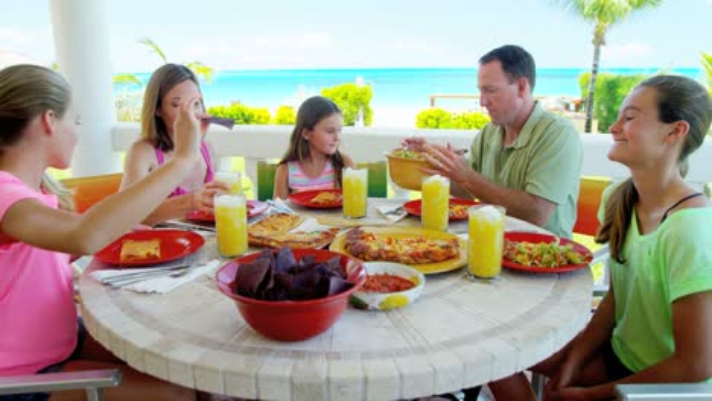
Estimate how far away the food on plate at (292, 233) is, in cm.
168.9
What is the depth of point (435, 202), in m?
1.785
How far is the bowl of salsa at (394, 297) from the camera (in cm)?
122.3
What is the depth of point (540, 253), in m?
1.462
